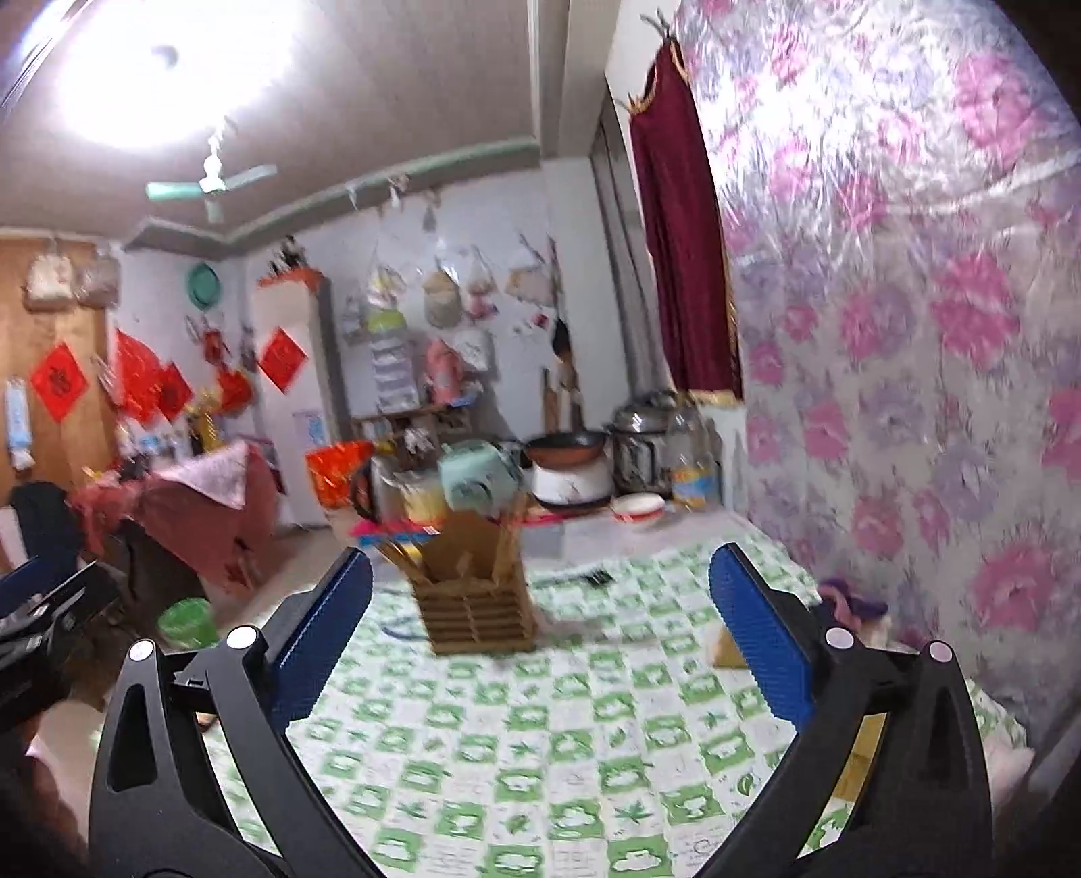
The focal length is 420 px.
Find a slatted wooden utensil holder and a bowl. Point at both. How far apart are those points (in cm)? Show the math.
Slatted wooden utensil holder: pixel (471, 592), depth ≈ 49.3 cm
Bowl: pixel (643, 510), depth ≈ 87.7 cm
Gap in the image plane ≈ 31.2 cm
Depth gap = 87.7 − 49.3 = 38.4 cm
Total distance = √(gap in the image plane² + depth gap²) = √(31.2² + 38.4²) = 49.5 cm
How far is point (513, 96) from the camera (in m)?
1.53
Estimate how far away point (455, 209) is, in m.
2.46
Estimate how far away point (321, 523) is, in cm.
258.6
